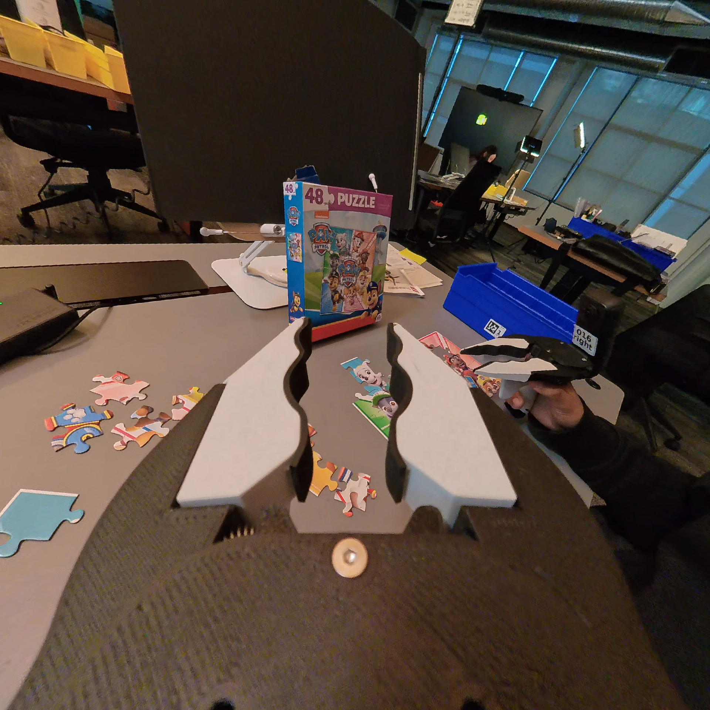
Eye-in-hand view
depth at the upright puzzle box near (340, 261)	44.0 centimeters
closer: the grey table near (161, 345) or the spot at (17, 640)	The spot at (17, 640)
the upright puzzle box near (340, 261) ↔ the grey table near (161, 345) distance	26.4 centimeters
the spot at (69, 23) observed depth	137.9 centimeters
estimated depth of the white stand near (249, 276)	55.7 centimeters
